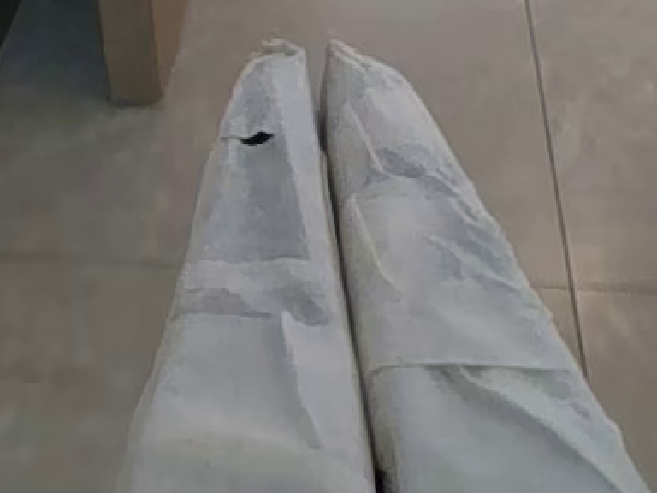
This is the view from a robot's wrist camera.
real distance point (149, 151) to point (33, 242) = 16 cm
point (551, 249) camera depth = 104 cm
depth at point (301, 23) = 125 cm
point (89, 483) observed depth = 85 cm
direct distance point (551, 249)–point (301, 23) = 40 cm
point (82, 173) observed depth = 108 cm
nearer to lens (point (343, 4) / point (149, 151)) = point (149, 151)
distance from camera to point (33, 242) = 102 cm
